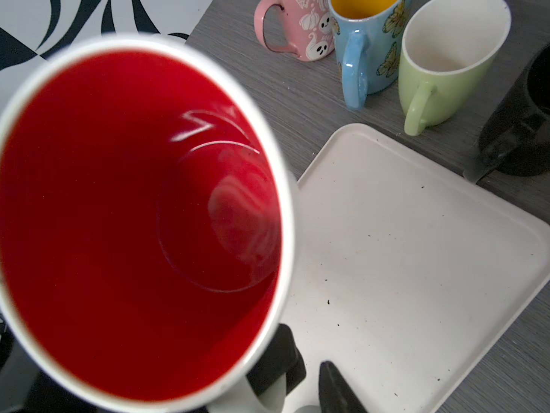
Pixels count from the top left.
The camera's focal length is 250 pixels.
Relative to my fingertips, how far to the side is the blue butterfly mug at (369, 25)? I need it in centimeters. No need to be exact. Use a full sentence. Measured sideways from the fingers, the position of the blue butterfly mug at (369, 25) is 11 cm right.
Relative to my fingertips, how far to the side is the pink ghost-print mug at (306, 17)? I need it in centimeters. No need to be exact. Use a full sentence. Measured sideways from the fingers, the position of the pink ghost-print mug at (306, 17) is 6 cm right.
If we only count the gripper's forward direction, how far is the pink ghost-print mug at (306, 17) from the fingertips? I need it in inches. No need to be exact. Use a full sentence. The forward distance from the fingertips along the tool axis to the pink ghost-print mug at (306, 17) is 14 in.
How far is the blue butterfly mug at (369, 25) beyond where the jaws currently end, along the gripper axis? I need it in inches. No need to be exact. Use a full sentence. The forward distance from the fingertips along the tool axis to the blue butterfly mug at (369, 25) is 10 in.
